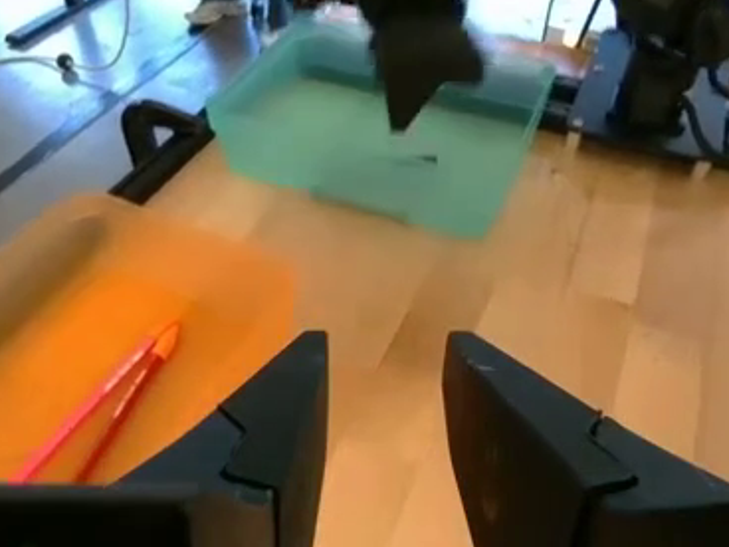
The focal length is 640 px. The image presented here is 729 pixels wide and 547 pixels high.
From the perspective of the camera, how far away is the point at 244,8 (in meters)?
2.889

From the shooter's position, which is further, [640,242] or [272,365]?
[640,242]

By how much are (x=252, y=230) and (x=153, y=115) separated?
6.51 inches

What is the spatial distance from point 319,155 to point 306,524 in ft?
1.468

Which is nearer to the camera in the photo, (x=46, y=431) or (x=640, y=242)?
(x=46, y=431)

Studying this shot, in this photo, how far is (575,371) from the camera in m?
0.417

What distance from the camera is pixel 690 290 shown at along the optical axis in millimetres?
468

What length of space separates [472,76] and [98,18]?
307.4 cm

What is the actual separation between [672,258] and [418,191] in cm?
19.7

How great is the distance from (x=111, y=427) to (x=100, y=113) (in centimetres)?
224.1

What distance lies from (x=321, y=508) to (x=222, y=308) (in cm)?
15.8

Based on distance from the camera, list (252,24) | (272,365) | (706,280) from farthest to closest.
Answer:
(252,24) → (706,280) → (272,365)

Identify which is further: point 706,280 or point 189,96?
point 189,96

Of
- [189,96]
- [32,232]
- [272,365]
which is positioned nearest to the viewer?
[272,365]

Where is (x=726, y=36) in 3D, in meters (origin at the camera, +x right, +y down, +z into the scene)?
(0.273, -0.179, 0.491)

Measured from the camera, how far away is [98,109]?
234.6 centimetres

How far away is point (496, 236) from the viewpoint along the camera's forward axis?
1.659ft

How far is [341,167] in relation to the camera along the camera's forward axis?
512 millimetres

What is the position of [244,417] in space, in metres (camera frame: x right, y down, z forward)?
(-0.014, 0.016, 0.073)

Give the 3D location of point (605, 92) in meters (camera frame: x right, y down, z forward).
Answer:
(0.225, -0.170, 0.606)

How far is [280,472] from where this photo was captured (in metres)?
0.063

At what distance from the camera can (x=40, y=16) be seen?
9.453ft

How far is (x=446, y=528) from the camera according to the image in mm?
345
